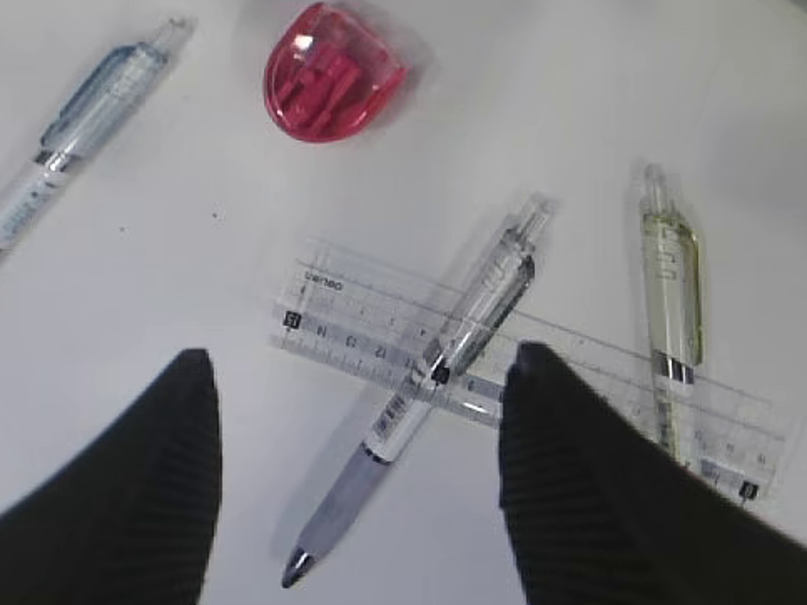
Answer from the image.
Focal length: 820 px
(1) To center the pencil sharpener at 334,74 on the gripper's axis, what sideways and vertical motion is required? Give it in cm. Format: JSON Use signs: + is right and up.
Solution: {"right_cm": -0.3, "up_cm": 0.4}
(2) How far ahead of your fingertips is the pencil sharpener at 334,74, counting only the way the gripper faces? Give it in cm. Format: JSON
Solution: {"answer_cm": 14.2}
